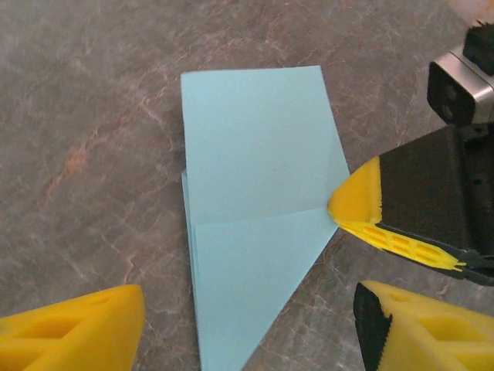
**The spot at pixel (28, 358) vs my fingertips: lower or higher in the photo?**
lower

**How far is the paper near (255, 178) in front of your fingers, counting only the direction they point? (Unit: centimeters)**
10 cm

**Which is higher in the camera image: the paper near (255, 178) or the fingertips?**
the paper near (255, 178)

